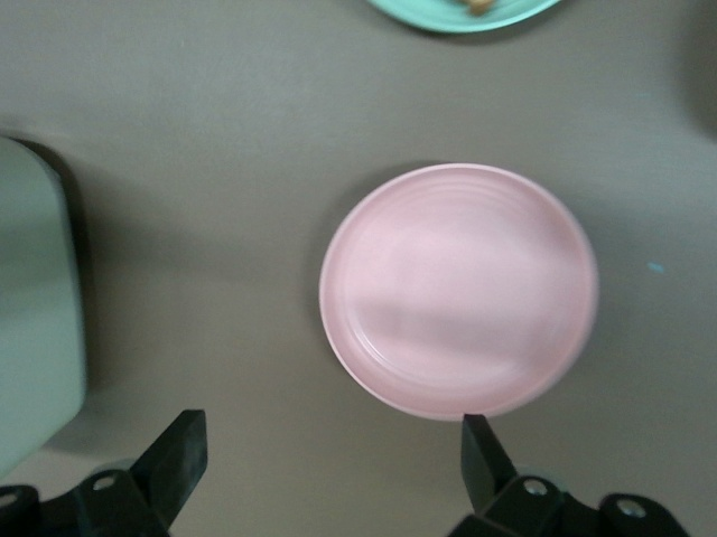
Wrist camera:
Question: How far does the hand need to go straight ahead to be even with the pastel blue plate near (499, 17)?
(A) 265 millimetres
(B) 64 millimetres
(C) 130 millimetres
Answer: (C)

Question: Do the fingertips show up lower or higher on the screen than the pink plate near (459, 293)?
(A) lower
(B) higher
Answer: (A)

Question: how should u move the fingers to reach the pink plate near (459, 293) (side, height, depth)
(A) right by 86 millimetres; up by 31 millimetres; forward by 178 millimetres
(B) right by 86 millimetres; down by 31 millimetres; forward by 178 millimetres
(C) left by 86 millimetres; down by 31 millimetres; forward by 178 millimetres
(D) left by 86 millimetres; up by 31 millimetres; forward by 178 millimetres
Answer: (A)

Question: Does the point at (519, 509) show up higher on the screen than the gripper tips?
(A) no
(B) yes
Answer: (A)

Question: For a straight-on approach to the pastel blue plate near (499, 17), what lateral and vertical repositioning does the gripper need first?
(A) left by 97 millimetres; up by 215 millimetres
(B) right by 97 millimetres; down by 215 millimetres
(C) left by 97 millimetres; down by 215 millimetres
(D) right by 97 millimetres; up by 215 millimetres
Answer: (D)

